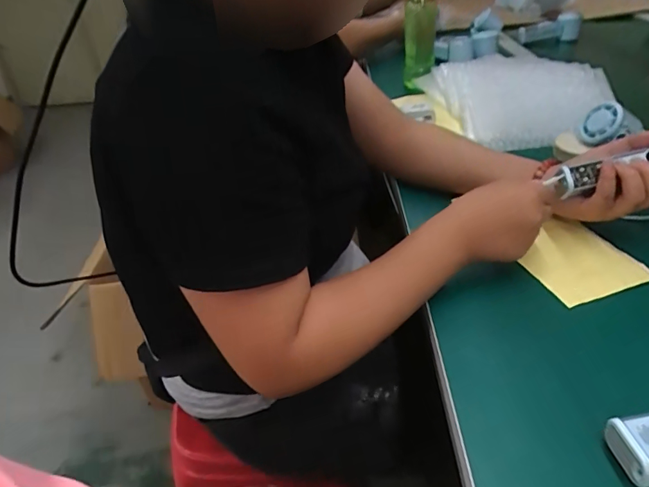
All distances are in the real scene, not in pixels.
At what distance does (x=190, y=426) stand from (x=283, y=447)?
172 mm

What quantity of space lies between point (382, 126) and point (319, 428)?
1.278 ft

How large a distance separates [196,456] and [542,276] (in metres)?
0.53

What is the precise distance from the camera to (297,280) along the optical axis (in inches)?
14.48

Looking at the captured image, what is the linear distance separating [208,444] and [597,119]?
0.71 metres

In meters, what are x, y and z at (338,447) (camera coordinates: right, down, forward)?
(0.016, 0.245, 0.533)

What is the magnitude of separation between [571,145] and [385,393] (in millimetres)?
442

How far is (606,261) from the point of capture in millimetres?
458

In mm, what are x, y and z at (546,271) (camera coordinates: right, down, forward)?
(222, 28, 449)

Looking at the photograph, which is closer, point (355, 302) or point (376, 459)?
point (355, 302)

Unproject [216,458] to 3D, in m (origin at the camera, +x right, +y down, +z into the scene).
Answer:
(-0.155, 0.310, 0.636)

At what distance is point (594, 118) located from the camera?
2.026 ft

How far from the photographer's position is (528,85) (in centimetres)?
74.3

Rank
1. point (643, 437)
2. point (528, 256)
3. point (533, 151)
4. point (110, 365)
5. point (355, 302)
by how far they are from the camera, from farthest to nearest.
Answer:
1. point (110, 365)
2. point (533, 151)
3. point (528, 256)
4. point (355, 302)
5. point (643, 437)

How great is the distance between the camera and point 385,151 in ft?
2.05

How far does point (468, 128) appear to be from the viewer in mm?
731

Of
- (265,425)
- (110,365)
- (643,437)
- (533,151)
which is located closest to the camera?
(643,437)

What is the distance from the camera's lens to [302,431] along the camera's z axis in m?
0.52

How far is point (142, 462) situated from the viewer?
1.09 m

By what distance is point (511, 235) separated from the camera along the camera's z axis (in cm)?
42.3

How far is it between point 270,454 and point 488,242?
361 millimetres

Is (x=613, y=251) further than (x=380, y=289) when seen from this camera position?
Yes

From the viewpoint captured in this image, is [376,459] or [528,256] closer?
[528,256]
